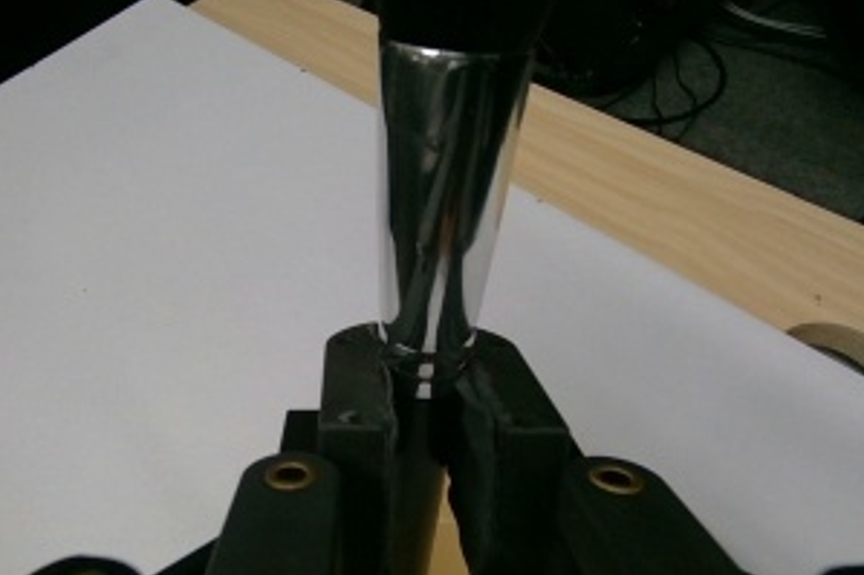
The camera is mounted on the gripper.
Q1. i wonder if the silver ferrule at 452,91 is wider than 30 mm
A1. No

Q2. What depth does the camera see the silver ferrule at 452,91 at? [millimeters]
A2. 65

